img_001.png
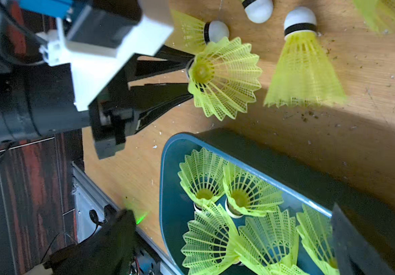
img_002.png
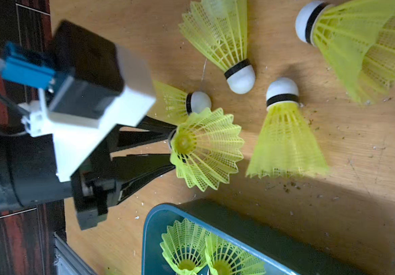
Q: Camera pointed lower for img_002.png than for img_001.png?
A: No.
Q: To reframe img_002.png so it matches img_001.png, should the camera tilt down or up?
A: Down.
